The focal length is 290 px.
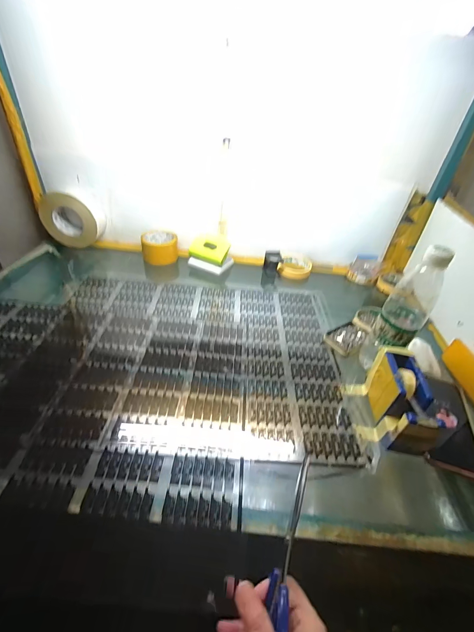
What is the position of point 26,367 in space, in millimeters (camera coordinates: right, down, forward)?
(-335, 82, 457)

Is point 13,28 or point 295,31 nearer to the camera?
point 13,28

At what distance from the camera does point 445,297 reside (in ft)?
1.992

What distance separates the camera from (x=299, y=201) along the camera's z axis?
2.745 feet

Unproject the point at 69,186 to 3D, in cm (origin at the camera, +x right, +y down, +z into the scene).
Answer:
(-42.3, -32.5, 72.2)

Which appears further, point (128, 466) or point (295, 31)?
point (295, 31)

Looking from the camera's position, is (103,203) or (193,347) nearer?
(193,347)

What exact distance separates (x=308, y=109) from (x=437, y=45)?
10.38 inches

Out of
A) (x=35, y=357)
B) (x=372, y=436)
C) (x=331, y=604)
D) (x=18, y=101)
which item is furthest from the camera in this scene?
(x=331, y=604)

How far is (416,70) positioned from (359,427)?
2.370ft

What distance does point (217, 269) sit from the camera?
72.2 centimetres

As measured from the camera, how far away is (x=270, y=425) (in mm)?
409

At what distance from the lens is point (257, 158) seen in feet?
2.607

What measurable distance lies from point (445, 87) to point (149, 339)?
30.89 inches

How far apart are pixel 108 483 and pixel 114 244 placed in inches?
26.29

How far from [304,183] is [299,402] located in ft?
2.079

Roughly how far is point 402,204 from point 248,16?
1.798 ft

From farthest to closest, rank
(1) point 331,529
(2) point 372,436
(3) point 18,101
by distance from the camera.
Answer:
(3) point 18,101 → (2) point 372,436 → (1) point 331,529

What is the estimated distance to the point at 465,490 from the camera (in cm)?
52.2

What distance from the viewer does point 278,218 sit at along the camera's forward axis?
0.871 m

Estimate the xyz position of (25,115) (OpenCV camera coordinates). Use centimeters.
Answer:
(-47.4, -44.9, 64.3)

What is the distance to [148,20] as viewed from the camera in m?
0.608

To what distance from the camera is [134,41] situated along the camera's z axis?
24.33 inches
